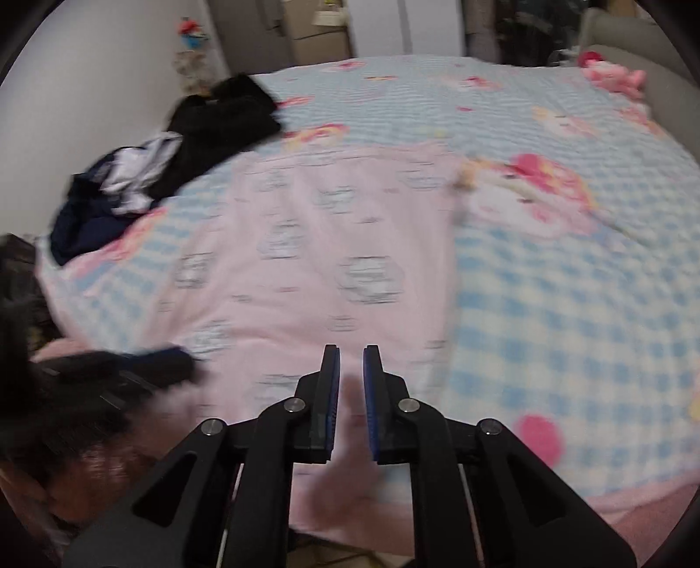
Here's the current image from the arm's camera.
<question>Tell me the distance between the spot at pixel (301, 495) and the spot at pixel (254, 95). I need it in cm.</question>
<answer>56.4</answer>
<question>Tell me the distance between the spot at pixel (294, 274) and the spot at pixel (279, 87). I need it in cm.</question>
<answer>94.6</answer>
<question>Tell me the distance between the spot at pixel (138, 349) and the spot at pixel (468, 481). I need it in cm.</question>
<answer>24.4</answer>
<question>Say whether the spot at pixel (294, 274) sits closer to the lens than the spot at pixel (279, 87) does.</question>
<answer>Yes.</answer>
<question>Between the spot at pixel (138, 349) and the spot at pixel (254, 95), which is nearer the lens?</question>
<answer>spot at pixel (138, 349)</answer>
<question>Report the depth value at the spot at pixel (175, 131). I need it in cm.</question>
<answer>37.4</answer>
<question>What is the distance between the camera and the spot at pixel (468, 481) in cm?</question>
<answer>5.8</answer>
